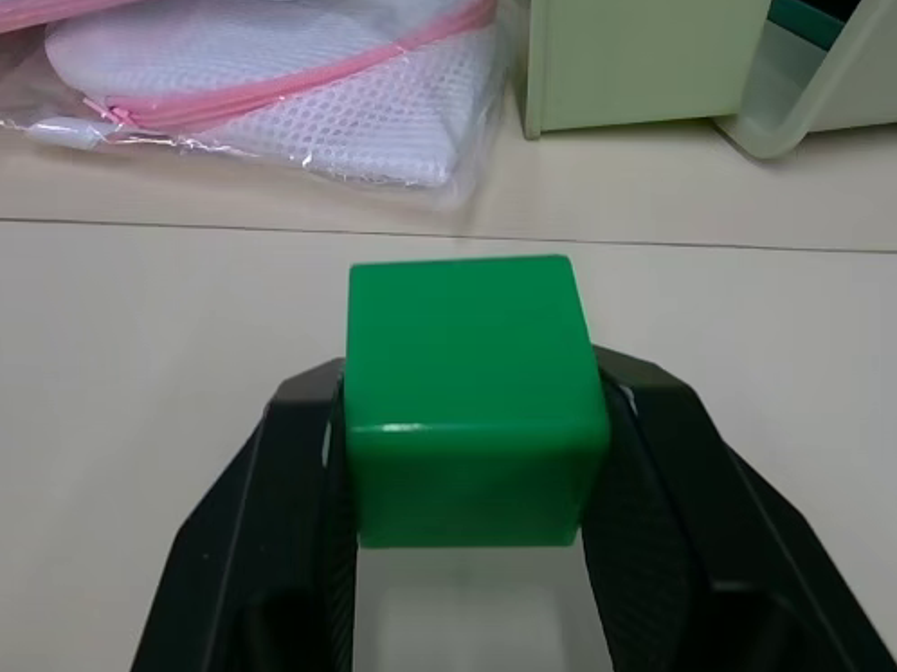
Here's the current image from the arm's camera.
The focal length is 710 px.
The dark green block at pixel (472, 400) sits 7.5cm from the camera.
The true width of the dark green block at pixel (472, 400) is 2.7cm.
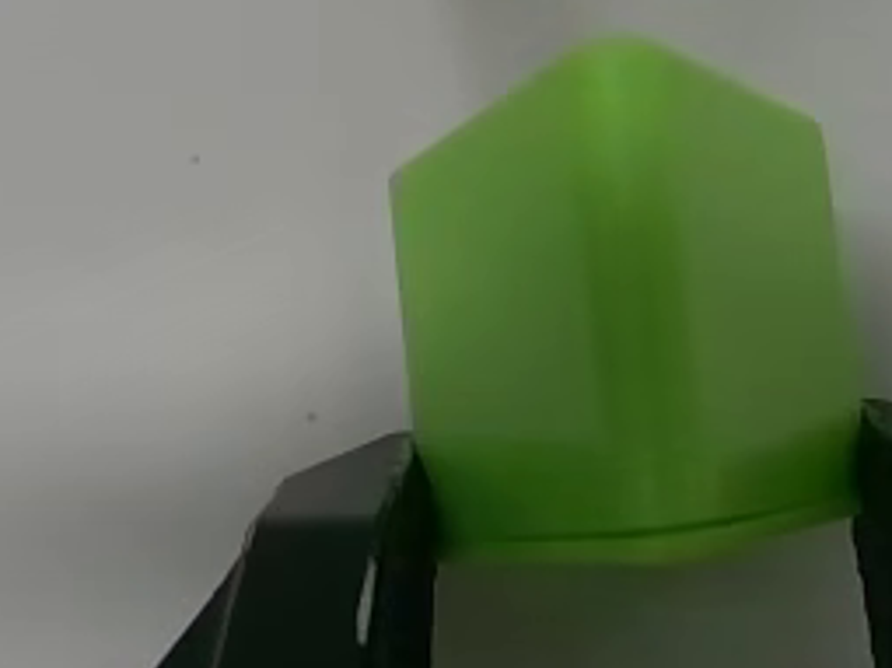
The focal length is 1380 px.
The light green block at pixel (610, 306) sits 7.8cm from the camera.
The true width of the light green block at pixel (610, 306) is 3.0cm.
